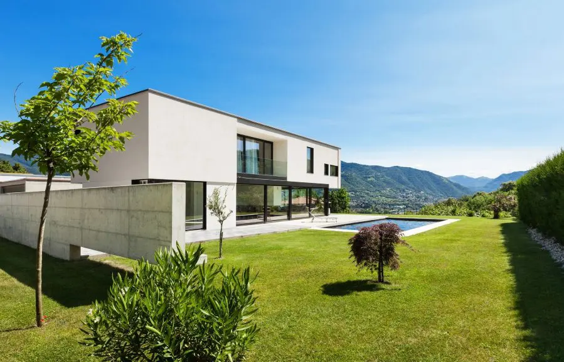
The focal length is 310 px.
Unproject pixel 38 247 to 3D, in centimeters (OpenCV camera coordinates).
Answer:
(-428, 116, 551)

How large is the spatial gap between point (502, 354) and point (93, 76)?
24.4 feet

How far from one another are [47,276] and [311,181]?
22020 mm

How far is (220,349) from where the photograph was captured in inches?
113

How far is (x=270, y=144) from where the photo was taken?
25391 millimetres

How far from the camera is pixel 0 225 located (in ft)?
52.6

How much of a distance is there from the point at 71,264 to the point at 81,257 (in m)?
0.84

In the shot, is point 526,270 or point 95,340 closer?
point 95,340

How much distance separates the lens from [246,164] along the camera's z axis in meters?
21.2

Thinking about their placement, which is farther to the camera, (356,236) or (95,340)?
(356,236)

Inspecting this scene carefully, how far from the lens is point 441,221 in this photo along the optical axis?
949 inches

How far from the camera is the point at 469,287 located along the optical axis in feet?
22.7

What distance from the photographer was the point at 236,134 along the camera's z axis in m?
21.2

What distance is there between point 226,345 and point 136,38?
5.23m

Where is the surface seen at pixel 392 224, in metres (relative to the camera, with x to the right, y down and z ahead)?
(2.60, 1.03, 7.37)

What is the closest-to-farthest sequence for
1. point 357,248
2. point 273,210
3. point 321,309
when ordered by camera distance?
point 321,309 → point 357,248 → point 273,210

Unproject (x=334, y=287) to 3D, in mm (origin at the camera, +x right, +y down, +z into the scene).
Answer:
(1207, 2436, 7176)

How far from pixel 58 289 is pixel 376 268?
24.5 feet

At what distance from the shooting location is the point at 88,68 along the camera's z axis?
5.27 m

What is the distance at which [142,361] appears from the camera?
3.23 m

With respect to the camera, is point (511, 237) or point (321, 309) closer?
point (321, 309)

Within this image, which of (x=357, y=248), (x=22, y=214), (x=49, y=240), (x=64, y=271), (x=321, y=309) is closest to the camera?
(x=321, y=309)

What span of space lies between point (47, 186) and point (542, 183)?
52.5 ft
